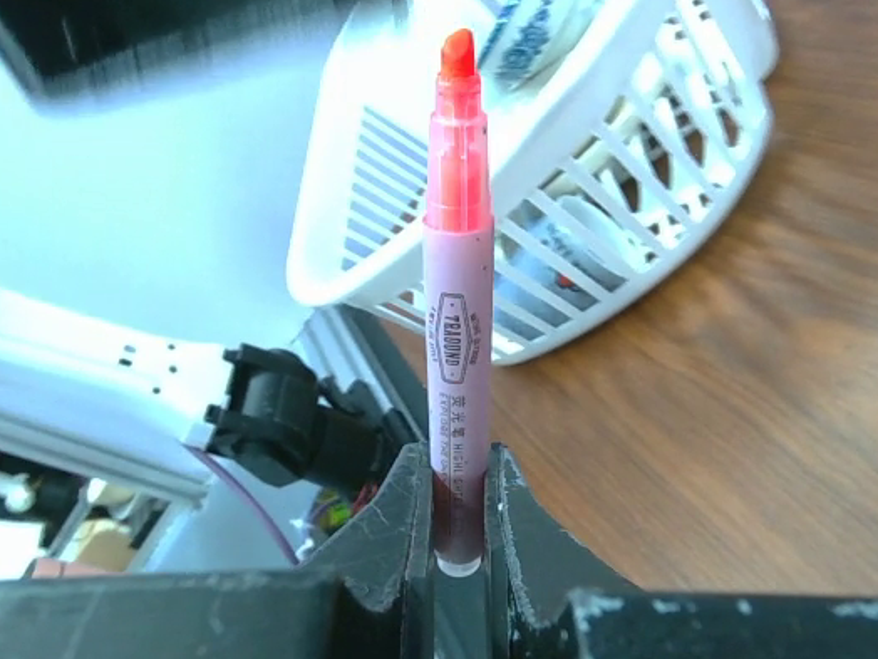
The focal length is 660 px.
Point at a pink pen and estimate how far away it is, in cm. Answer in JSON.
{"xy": [459, 220], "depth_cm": 9.5}
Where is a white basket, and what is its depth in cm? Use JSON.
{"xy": [585, 123], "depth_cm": 30.2}
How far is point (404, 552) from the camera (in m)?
0.086
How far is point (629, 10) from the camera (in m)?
0.277
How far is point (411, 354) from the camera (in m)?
0.610
